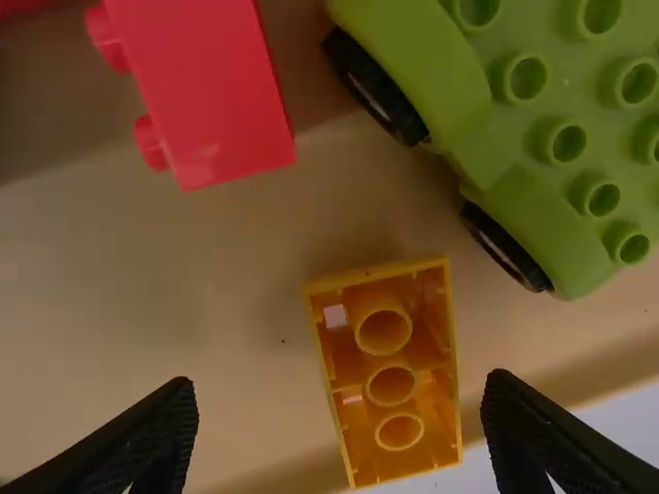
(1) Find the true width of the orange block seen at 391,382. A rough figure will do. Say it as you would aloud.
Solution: Three centimetres
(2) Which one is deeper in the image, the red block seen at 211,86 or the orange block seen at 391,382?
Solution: The orange block
